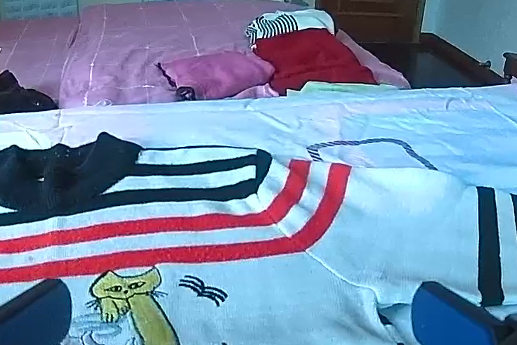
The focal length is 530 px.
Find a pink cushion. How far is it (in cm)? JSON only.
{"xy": [209, 75], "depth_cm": 121.6}
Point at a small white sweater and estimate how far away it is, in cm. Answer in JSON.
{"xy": [90, 246], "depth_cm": 35.3}
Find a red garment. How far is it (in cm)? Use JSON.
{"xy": [308, 56], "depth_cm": 135.3}
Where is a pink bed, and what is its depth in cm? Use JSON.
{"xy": [145, 43], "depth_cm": 148.7}
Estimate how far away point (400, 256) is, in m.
0.36
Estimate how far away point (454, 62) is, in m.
3.13
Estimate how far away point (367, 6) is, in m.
3.26
